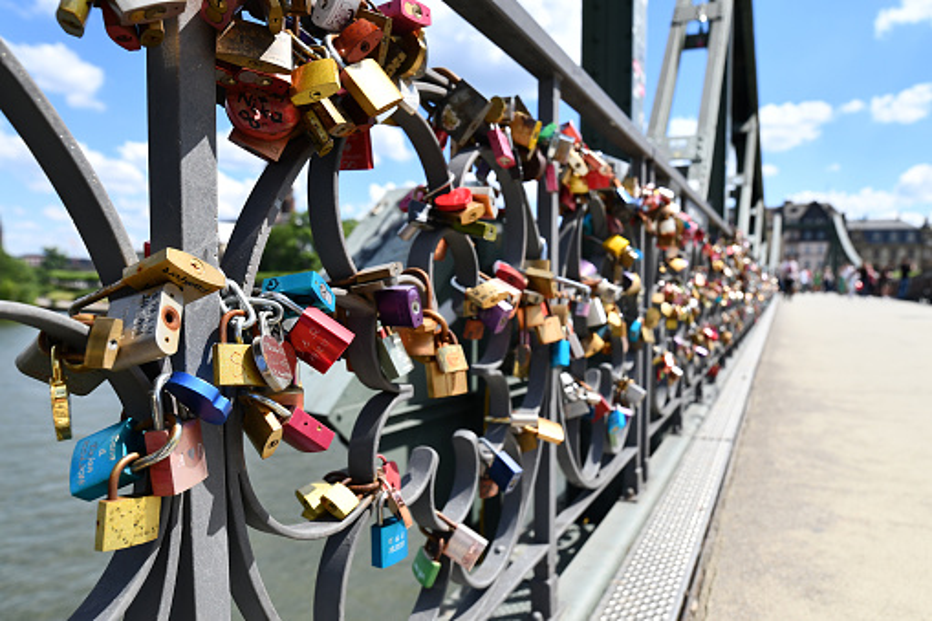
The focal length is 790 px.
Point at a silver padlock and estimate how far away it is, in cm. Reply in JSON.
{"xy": [149, 325], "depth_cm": 44.6}
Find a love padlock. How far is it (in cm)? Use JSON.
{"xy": [176, 449], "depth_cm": 47.6}
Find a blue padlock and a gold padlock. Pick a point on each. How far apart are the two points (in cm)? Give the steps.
Blue padlock: at (103, 458), depth: about 46.1 cm
Gold padlock: at (125, 515), depth: about 45.7 cm
Offset in the image plane: about 3.5 cm
Depth offset = 46.1 - 45.7 = 0.4 cm
Distance = sqrt(offset in the image plane^2 + depth offset^2) = sqrt(3.5^2 + 0.4^2) = 3.5 cm
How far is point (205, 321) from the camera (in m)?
0.510
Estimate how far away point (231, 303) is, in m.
0.536
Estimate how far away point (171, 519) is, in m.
0.505
